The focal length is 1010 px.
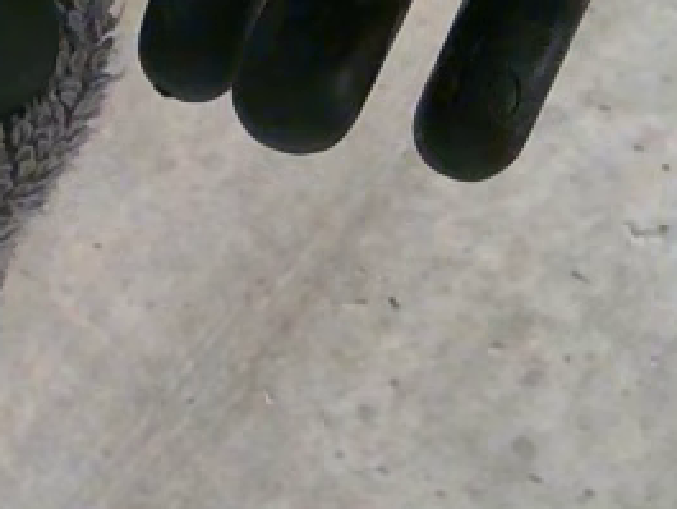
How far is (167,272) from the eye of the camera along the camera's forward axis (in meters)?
0.782

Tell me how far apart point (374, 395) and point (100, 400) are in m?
0.209

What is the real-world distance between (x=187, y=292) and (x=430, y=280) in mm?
182

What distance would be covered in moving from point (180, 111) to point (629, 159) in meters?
0.338

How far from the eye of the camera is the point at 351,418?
0.732 m

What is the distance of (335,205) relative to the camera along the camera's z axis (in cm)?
76.8

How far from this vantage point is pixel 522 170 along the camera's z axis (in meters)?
0.748

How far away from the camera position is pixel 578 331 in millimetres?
717

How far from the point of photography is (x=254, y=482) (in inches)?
28.90

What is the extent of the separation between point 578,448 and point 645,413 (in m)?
0.047

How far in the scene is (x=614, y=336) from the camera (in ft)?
2.335

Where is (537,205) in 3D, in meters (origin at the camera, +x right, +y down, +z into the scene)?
(0.136, -0.035, 0.741)

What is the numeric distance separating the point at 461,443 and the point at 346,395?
8.4cm

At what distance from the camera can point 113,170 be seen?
810 mm

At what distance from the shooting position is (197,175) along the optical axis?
79.6 centimetres

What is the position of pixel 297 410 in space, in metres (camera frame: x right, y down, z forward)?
(-0.031, 0.111, 0.740)

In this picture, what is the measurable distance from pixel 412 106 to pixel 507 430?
24.2 cm

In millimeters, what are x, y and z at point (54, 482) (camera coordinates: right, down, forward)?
(-217, 175, 761)
